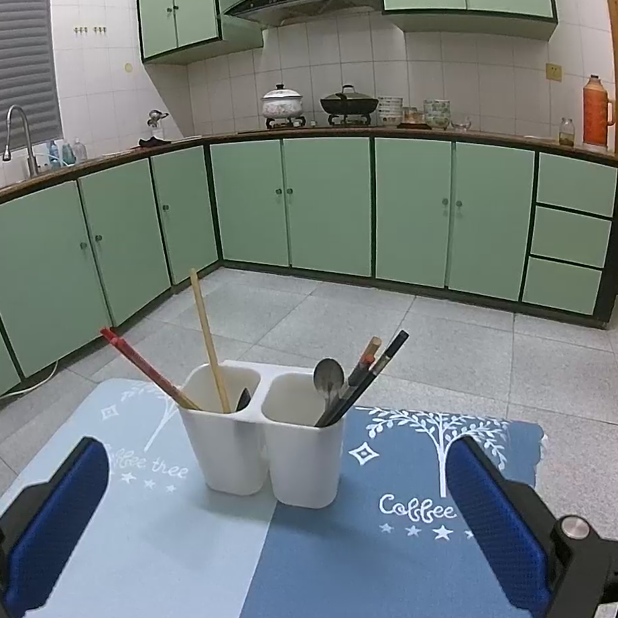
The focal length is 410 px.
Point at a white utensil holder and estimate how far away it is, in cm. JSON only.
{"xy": [274, 438], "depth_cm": 34.1}
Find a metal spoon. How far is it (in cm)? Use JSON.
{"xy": [330, 371], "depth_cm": 36.6}
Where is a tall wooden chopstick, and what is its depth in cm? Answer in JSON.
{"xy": [218, 377], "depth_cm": 39.2}
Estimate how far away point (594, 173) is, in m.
1.217
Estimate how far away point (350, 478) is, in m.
0.414
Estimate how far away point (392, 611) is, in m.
0.277
